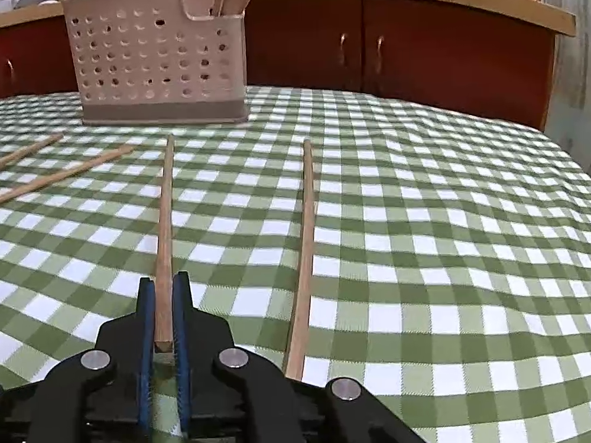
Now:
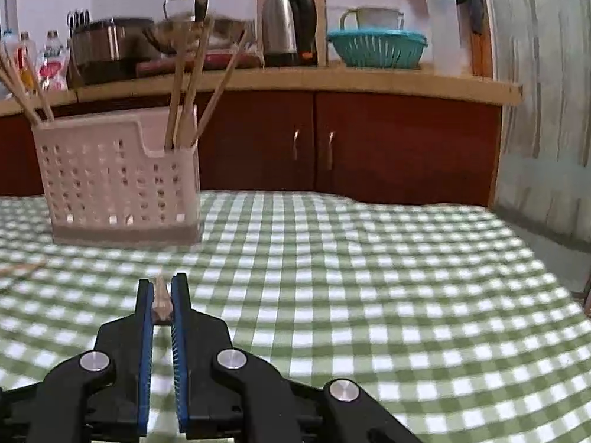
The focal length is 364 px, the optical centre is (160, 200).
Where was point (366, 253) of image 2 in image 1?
[429, 144]
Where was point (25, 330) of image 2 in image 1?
[44, 201]
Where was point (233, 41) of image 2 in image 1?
out of view
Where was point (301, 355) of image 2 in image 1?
[375, 229]
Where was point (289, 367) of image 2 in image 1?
[363, 241]
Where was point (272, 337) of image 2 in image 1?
[339, 209]
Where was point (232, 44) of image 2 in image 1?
out of view
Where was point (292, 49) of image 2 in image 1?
out of view
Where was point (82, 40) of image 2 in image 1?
out of view
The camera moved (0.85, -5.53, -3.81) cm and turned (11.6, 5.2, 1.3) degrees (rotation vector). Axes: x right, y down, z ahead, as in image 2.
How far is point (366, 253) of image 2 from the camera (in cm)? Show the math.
In image 1: (429, 144)
Lens distortion: too large to triangulate
Depth by eye ≈ 33.2 cm
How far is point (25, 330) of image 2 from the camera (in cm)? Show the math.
In image 1: (44, 201)
Lens distortion: too large to triangulate
Depth by eye ≈ 27.3 cm
